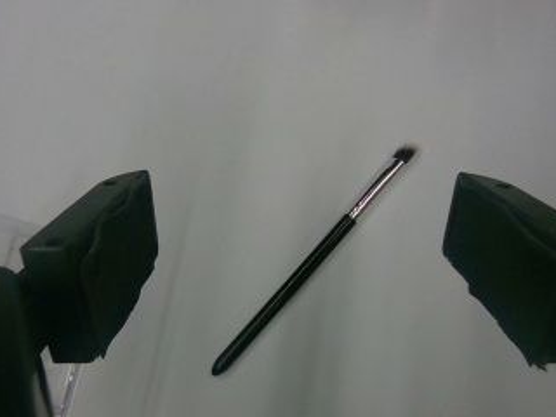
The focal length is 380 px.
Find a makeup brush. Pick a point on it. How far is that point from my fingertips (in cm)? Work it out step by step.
Where the fingertips would meet: at (293, 192), depth ≈ 10.8 cm
Makeup brush: at (317, 261), depth ≈ 19.3 cm
Forward = object depth - fingertip depth = 19.3 - 10.8 = 8.5 cm
Right of the fingertips ≈ 1.6 cm
Down from the fingertips ≈ 3.2 cm
Straight-line distance = √(forward² + right² + down²) = √(8.5² + 1.6² + 3.2²) = 9.2 cm
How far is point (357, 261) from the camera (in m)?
0.193
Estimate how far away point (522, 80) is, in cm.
20.8
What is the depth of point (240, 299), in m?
0.193
